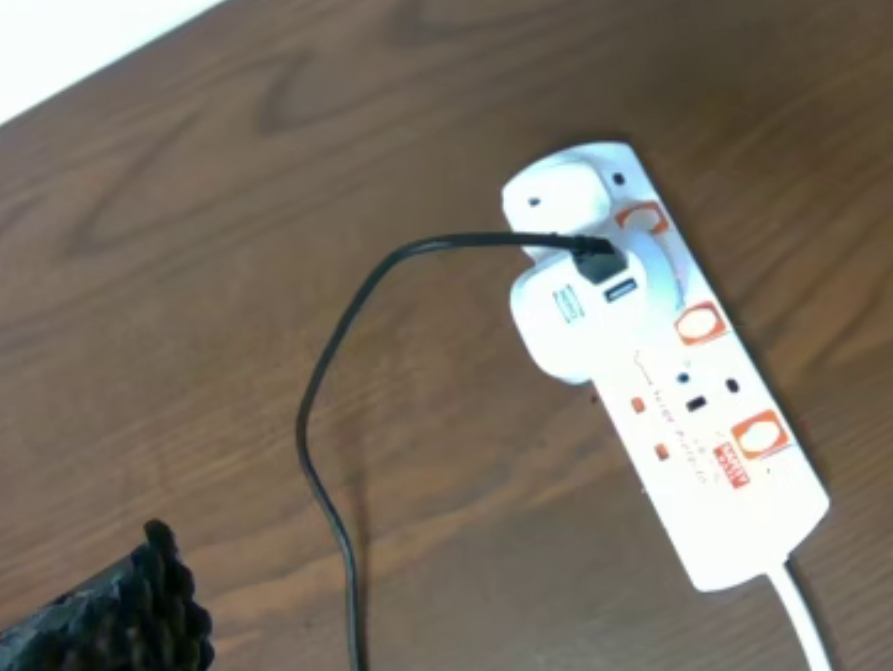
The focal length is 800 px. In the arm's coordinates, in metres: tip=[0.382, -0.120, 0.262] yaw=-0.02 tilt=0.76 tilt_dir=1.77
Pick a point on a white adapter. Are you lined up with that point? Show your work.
White adapter: pixel (620, 319)
Where the gripper would land if it went straight down: (688, 564)
Gap right in the image: about -0.022 m
Gap up in the image: about 0.093 m
Image right, in the arm's axes = (cos(yaw), sin(yaw)) = (cos(-0.02), sin(-0.02)) = (1.000, -0.020)
Image up, in the arm's axes = (-sin(yaw), cos(yaw)) = (0.020, 1.000)
Move = gap right * image right + gap up * image up = -0.022 * (1.000, -0.020) + 0.093 * (0.020, 1.000) = (-0.020, 0.093) m
Target = tip + move = (0.382, -0.120) + (-0.020, 0.093) = (0.362, -0.027) m
Distance to move = sqrt((-0.020)^2 + 0.093^2) = 0.095 m
Lined up (within 0.02 m)? 0.095 >= 0.02, so no
